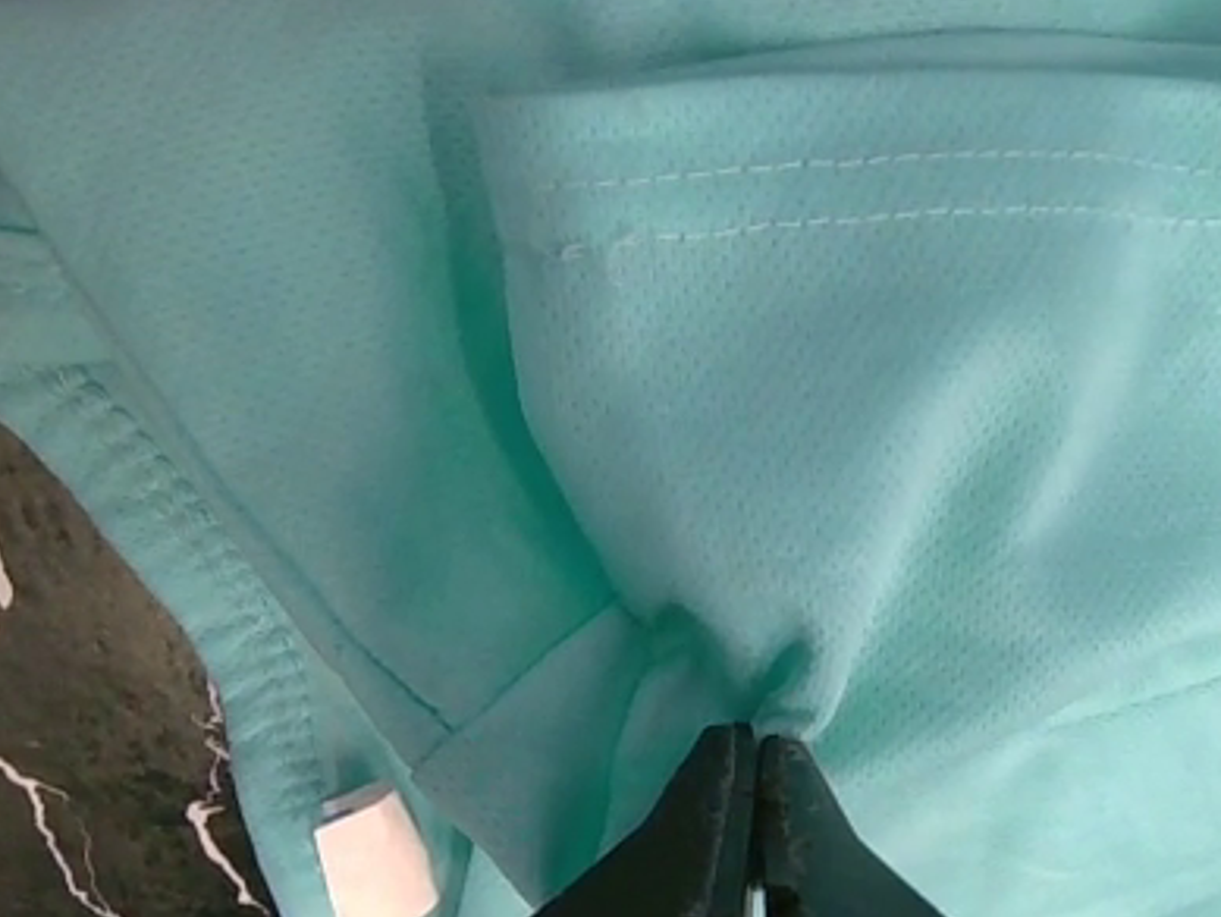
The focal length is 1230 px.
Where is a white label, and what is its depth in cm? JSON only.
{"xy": [371, 843], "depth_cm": 18.5}
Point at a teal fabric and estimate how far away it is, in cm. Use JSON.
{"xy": [1125, 353], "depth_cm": 15.0}
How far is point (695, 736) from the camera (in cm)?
14.6
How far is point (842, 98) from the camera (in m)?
0.132
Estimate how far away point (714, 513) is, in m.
0.137
